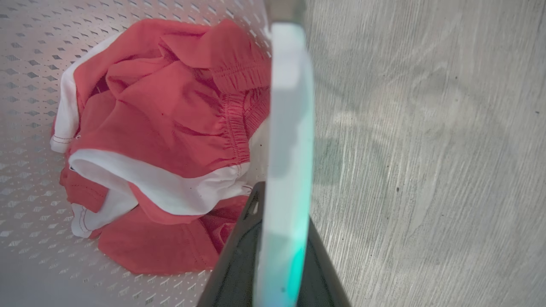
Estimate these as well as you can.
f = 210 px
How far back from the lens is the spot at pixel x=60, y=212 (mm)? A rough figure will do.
In this image, the depth of the spot at pixel x=60, y=212 is roughly 188 mm.
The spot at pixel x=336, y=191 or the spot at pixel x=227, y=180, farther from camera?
In this photo, of the spot at pixel x=336, y=191 and the spot at pixel x=227, y=180, the more distant one is the spot at pixel x=336, y=191.
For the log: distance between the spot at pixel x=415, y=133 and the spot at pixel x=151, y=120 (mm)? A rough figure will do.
Taking depth into account, the spot at pixel x=415, y=133 and the spot at pixel x=151, y=120 are 218 mm apart.
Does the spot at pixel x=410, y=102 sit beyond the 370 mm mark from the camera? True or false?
false
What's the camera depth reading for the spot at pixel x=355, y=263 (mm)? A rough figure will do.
The range from the camera to the spot at pixel x=355, y=263 is 213 mm.
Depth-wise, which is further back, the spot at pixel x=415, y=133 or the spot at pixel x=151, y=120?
Measured from the camera, the farther of the spot at pixel x=415, y=133 and the spot at pixel x=151, y=120 is the spot at pixel x=415, y=133.
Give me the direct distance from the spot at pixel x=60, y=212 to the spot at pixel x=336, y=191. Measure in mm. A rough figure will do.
From the spot at pixel x=60, y=212 to the spot at pixel x=336, y=191 it is 261 mm.
